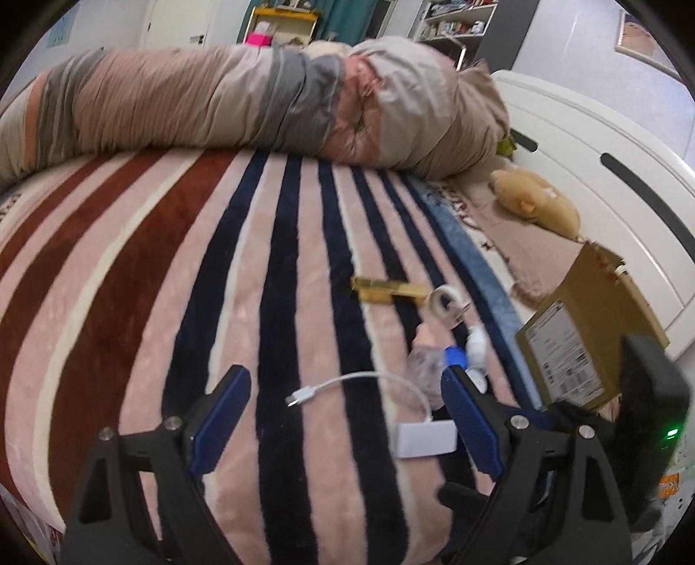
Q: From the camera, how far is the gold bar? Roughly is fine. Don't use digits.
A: Twenty-eight centimetres.
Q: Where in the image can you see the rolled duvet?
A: x=261, y=104
